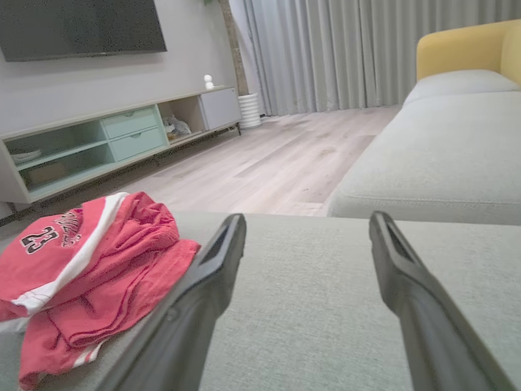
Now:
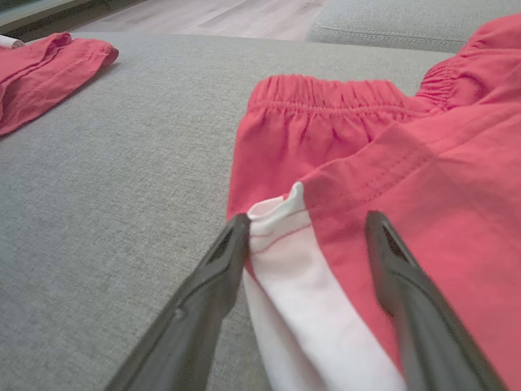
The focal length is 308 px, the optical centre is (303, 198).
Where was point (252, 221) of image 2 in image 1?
out of view
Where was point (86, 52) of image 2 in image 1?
[180, 252]
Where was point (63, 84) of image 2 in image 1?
[167, 282]
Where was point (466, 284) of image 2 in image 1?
out of view
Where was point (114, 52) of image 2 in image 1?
[199, 247]
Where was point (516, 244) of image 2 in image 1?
out of view
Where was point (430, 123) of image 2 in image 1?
hidden
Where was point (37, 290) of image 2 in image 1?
out of view
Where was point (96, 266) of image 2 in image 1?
out of view
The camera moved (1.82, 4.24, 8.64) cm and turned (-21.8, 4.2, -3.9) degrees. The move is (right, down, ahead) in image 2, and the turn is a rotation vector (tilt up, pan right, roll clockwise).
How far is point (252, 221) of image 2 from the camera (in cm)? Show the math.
In image 1: out of view, so can't triangulate
Depth ≈ 11.1 cm
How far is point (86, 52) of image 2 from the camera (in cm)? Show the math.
In image 1: (180, 252)
Lens distortion: too large to triangulate
Depth ≈ 26.4 cm
